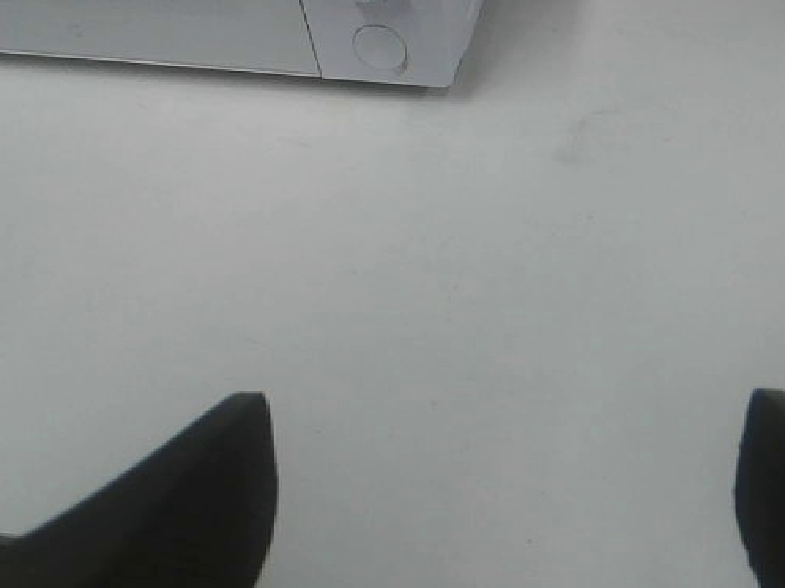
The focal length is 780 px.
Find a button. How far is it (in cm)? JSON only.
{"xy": [380, 46], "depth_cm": 51.1}
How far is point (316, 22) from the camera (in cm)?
50.5
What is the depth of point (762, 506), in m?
0.110
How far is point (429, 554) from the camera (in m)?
0.347
